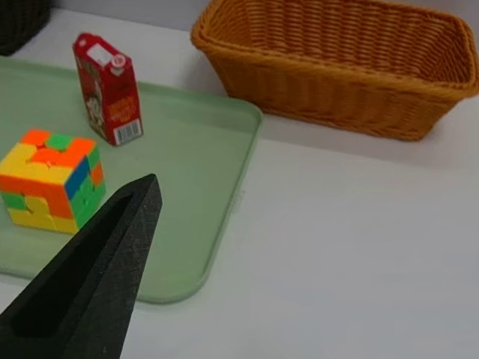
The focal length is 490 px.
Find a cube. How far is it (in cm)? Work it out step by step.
Location: (50, 180)
Opposite edges: (40, 229), (57, 134)
Size in pixels = sqrt((57 - 40)^2 + (229 - 134)^2) = 97 px
True size ≈ 7.6 cm
Depth = focal length * true size / size in pixels = 490 * 7.6 / 97 = 38.4 cm
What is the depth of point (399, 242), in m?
0.43
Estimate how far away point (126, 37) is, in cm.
63.0
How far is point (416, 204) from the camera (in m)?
0.47
